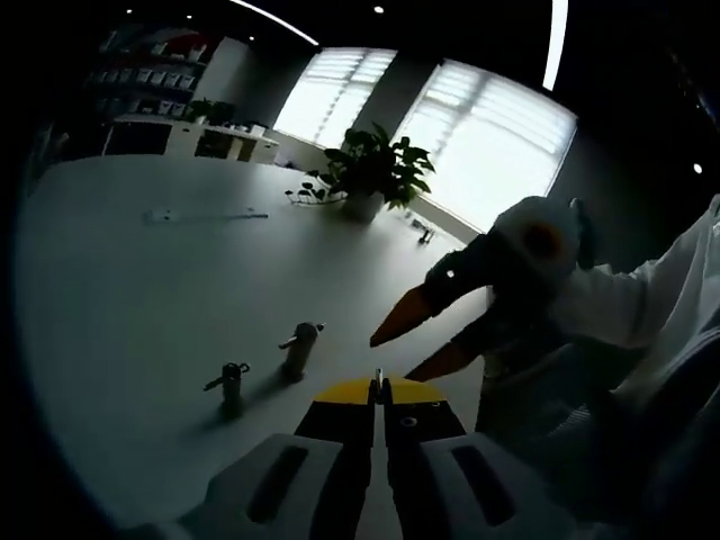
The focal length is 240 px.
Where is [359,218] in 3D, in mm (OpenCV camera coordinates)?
(-59, -206, 867)

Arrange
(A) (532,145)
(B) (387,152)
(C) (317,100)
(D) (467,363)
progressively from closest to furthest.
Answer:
(D) (467,363) < (B) (387,152) < (A) (532,145) < (C) (317,100)

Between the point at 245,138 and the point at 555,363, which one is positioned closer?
the point at 555,363

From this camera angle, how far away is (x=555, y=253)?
0.130 metres

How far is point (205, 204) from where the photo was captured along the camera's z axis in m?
0.416

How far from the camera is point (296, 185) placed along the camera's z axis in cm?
91.6

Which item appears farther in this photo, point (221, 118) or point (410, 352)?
point (221, 118)

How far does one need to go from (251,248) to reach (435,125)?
2.613 metres

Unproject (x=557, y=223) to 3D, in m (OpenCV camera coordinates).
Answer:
(0.125, -0.035, 0.125)

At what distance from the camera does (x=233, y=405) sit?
14.1 centimetres

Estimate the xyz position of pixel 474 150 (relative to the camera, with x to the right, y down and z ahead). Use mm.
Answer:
(1039, -1304, 2103)

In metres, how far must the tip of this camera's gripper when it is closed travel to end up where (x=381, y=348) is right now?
0.212

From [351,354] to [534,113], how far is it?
2.887 meters

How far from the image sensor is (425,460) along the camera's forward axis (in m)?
0.049

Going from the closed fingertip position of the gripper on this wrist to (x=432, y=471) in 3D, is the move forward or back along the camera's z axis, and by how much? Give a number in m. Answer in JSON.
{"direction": "back", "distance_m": 0.072}

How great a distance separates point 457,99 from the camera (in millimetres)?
2036

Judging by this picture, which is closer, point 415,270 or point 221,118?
point 415,270

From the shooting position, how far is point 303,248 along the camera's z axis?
469 mm

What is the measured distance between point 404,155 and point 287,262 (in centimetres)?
61.8

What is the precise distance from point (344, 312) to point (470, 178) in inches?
92.79

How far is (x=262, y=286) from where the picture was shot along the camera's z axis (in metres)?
0.311

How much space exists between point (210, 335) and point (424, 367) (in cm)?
21.2

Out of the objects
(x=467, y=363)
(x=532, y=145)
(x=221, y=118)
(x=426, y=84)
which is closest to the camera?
(x=467, y=363)

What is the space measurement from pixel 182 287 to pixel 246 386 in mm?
155

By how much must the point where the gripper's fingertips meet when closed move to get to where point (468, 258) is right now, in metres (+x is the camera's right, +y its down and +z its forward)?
(0.072, -0.071, 0.067)

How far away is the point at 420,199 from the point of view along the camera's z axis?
2.439m

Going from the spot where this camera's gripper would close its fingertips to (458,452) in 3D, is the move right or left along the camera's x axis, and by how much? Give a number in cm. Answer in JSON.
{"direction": "right", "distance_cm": 2.0}
